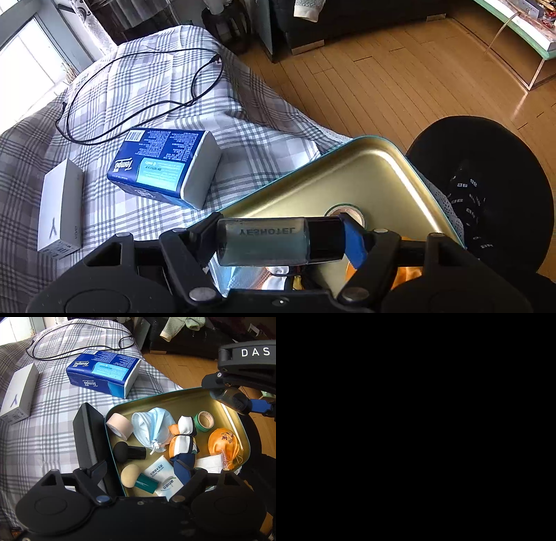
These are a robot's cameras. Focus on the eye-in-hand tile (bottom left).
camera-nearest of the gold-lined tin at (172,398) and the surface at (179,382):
gold-lined tin at (172,398)
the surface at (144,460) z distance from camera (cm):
23
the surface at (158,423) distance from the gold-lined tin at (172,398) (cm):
9
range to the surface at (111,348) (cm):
36
